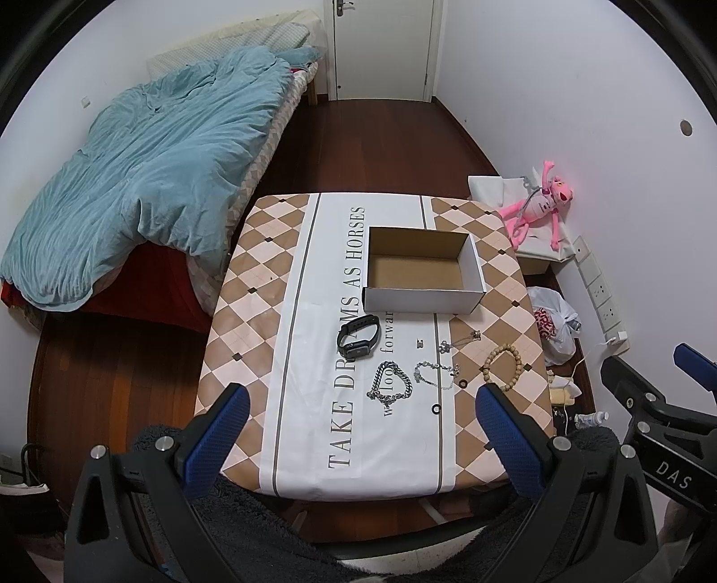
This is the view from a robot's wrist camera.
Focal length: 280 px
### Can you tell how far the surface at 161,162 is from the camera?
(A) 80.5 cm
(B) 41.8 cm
(B)

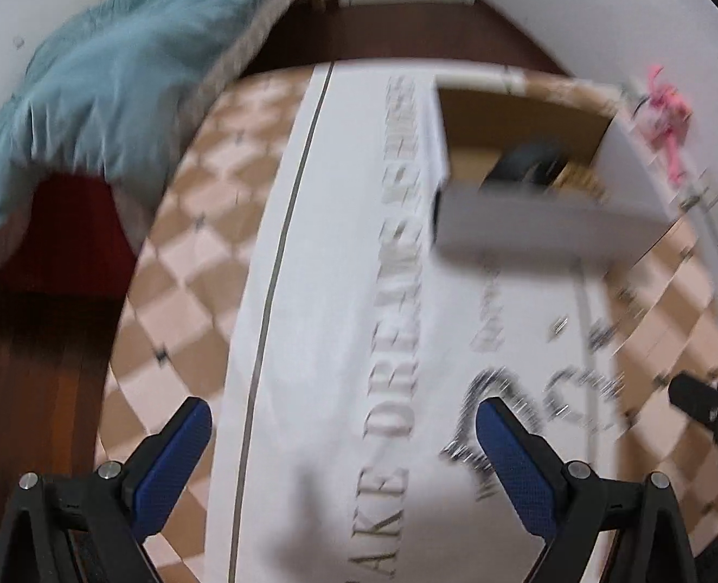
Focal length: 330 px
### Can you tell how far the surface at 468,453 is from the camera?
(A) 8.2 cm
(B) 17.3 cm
(B)

